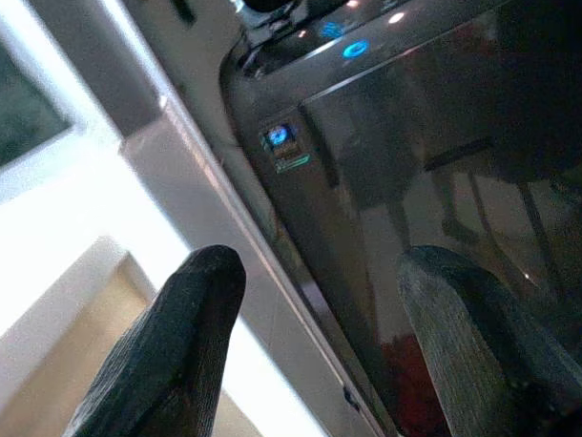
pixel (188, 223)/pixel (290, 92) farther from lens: Pixel (290, 92)
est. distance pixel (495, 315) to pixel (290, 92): 430 mm
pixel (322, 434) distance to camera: 483 mm
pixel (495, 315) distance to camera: 65 mm
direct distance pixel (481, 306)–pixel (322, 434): 489 mm
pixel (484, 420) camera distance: 64 mm
